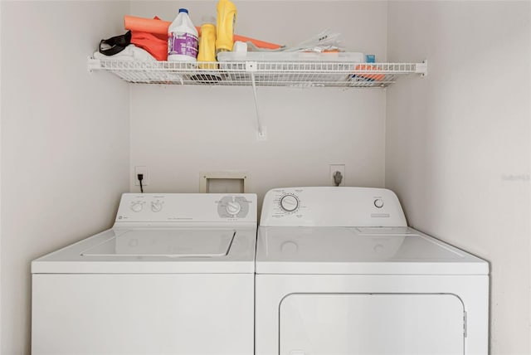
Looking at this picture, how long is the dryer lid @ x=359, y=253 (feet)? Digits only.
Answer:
2.4
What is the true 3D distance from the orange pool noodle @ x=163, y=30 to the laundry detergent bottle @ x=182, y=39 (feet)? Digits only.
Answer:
0.5
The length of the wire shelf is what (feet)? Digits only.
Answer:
4.7
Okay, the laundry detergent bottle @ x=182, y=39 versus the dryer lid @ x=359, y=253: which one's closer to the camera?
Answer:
dryer lid
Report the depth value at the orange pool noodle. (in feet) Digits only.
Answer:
5.3
